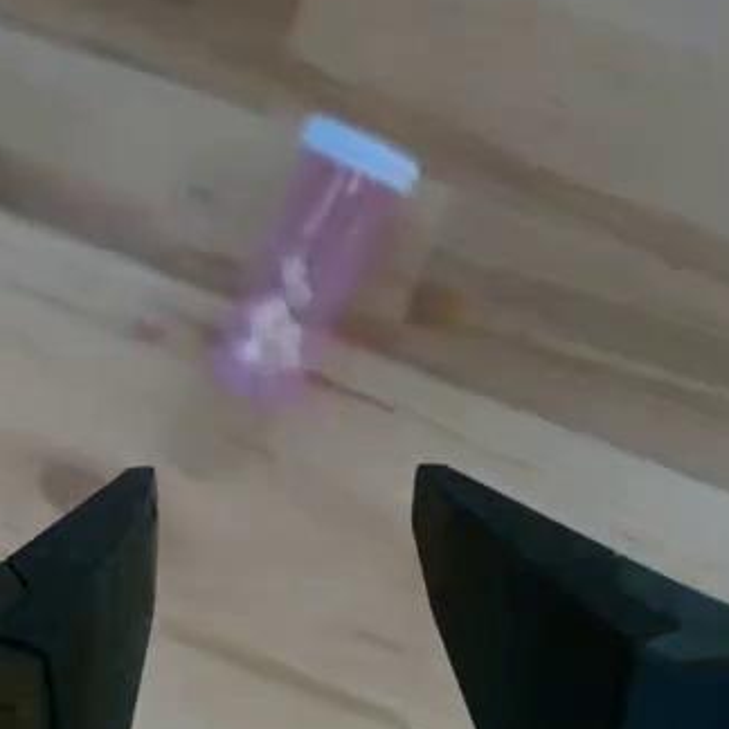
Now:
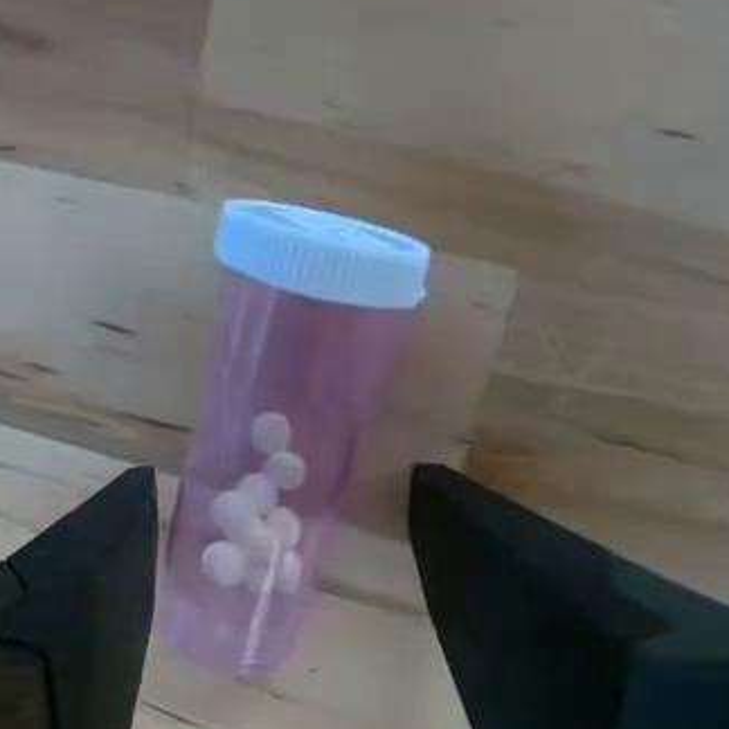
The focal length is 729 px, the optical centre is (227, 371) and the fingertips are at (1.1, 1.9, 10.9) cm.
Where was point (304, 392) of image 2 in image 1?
[323, 249]
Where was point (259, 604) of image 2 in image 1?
[266, 382]
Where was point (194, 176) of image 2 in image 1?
[271, 104]
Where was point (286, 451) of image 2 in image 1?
[301, 281]
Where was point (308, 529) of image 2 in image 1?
[308, 336]
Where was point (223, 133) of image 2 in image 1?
[298, 79]
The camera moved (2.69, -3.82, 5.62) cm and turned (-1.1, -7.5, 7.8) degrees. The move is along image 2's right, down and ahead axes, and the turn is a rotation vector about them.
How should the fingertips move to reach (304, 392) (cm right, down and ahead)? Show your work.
Same point in image 1: (323, 249)
Lens distortion: small
Corrected for the turn = (323, 249) rotated by (1.1, 7.5, -7.8) degrees = (403, 212)
Disparity in y = 212 − 392 = -180 px
Pixels from centre = 212 − 371 = -159 px
Depth = (focal length × move down − pixels from centre × move ahead) / disparity = (729 × (-3.82) − (-159) × 5.62) / (-180) = (-2784.78 − (-893.58)) / (-180) = -1891.2 / (-180) = 10.5 cm
Right of the camera = (x − centre x) × depth / focal length = (304 − 227) × 10.5 / 729 = 1.1 cm
Down from the camera = (y − centre y) × depth / focal length = (392 − 371) × 10.5 / 729 = 0.3 cm
Offset = (right, down, depth) − fingertips = (1.1, 0.3, 10.5) − (1.1, 1.9, 10.9) = (0.0, -1.6, -0.4) cm
Between the fingers? maybe
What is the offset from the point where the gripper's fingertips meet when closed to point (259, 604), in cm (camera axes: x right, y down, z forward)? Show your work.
Same point in image 1: (266, 382)
Lens distortion: small
Corrected for the turn = (266, 382) rotated by (1.1, 7.5, -7.8) degrees = (363, 356)
Disparity in y = 356 − 604 = -248 px
Pixels from centre = 356 − 371 = -15 px
Depth = (focal length × move down − pixels from centre × move ahead) / disparity = (729 × (-3.82) − (-15) × 5.62) / (-248) = (-2784.78 − (-84.3)) / (-248) = -2700.48 / (-248) = 10.9 cm
Right of the camera = (x − centre x) × depth / focal length = (259 − 227) × 10.9 / 729 = 0.5 cm
Down from the camera = (y − centre y) × depth / focal length = (604 − 371) × 10.9 / 729 = 3.5 cm
Offset = (right, down, depth) − fingertips = (0.5, 3.5, 10.9) − (1.1, 1.9, 10.9) = (-0.6, 1.6, 0.0) cm
Between the fingers? maybe
